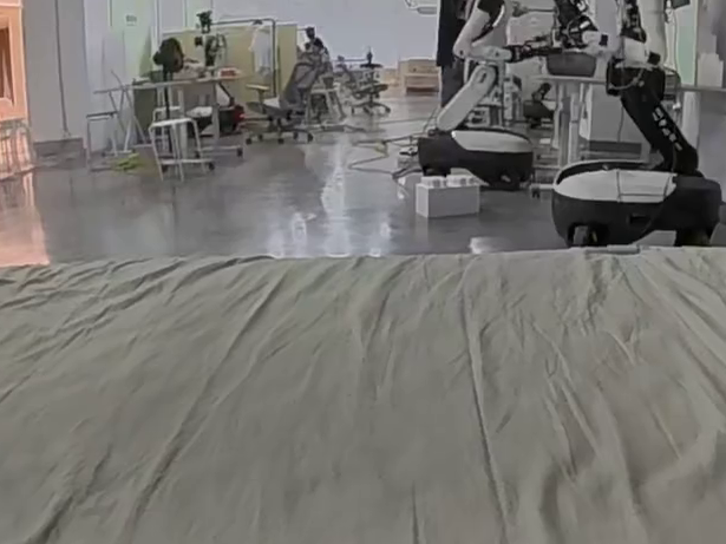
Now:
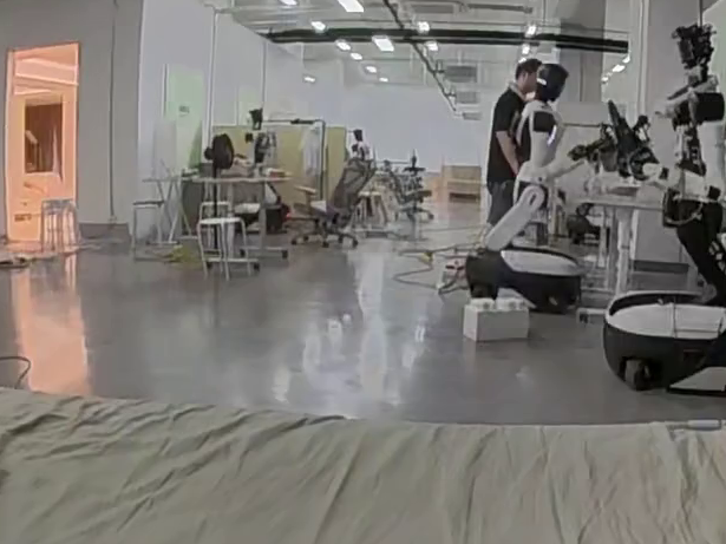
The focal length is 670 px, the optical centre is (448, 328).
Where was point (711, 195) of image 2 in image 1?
[651, 61]
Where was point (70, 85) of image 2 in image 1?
[14, 7]
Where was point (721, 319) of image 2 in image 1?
[667, 183]
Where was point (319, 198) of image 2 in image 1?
[271, 96]
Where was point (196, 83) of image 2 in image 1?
out of view
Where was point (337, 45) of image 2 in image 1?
out of view
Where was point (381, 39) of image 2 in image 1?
out of view
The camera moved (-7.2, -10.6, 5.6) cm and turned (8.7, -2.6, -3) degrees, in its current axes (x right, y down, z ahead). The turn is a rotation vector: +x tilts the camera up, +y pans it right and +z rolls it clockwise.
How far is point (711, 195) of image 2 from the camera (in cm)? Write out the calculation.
Same point in image 1: (651, 61)
Lens distortion: too large to triangulate
Estimated depth ≈ 246.5 cm
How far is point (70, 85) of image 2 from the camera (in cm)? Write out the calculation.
Same point in image 1: (14, 7)
Lens distortion: too large to triangulate
Estimated depth ≈ 649.4 cm
